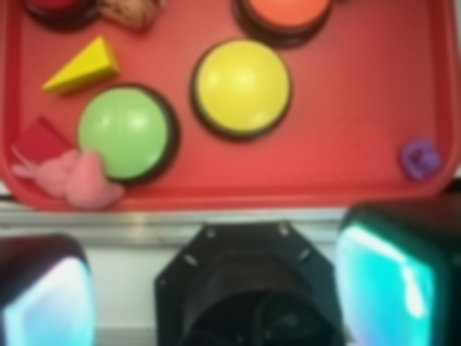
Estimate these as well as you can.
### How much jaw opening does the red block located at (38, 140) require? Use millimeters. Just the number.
35

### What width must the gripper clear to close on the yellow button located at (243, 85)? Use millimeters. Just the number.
80

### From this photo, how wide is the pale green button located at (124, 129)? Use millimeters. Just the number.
70

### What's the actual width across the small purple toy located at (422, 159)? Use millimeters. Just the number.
31

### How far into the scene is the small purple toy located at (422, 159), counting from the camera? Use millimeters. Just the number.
269

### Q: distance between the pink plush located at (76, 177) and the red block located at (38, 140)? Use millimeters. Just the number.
62

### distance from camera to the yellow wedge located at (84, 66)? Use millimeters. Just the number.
257

